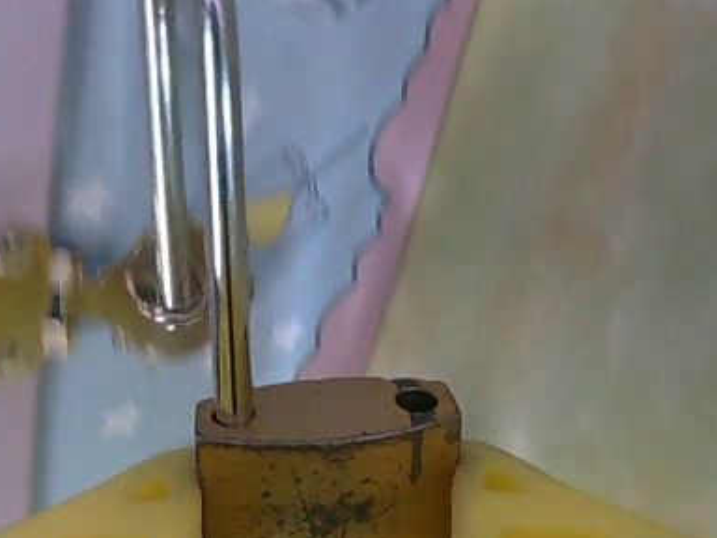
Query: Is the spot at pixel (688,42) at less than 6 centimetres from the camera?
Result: no
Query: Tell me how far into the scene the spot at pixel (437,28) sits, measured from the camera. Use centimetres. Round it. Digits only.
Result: 11
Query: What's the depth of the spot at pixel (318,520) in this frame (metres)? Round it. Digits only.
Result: 0.08
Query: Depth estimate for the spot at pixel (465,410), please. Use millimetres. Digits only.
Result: 117
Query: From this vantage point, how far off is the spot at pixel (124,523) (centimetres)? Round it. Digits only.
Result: 7
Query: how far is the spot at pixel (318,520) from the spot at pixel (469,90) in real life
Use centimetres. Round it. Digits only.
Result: 7
